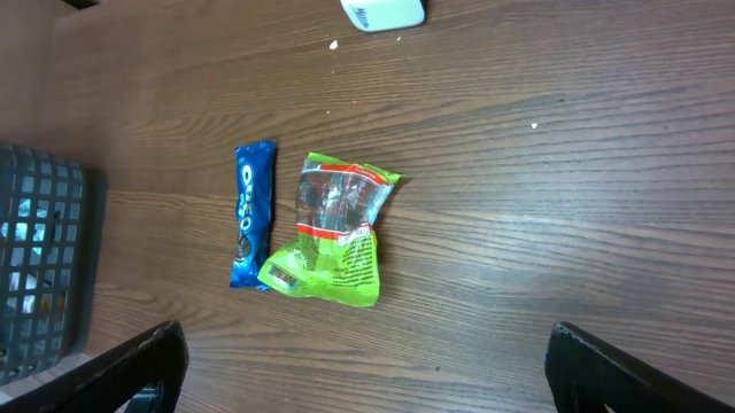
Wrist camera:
Q1. Estimate the camera's range to pixel (448,111). Give it in centimetres. Leave out the unit.
A1. 40.4

Q2. Which is nearer to us in this shot, pixel (280,329) or pixel (534,37)?
A2. pixel (534,37)

Q3. is pixel (620,339) behind pixel (455,207) depth-wise
Return a boolean.
A3. False

Q4. camera to pixel (240,93) distance pls
Give it in centimetres. Leave out the unit.
A4. 54.7

Q5. What's the range from the camera to pixel (557,174)? Give it in centimetres. Leave out the unit.
A5. 35.0

